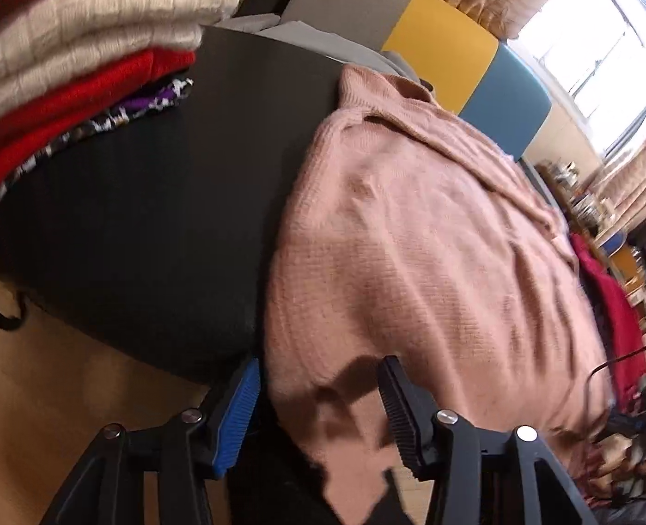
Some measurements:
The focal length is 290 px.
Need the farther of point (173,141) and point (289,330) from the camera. Point (173,141)
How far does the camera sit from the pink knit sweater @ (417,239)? About 171 millimetres
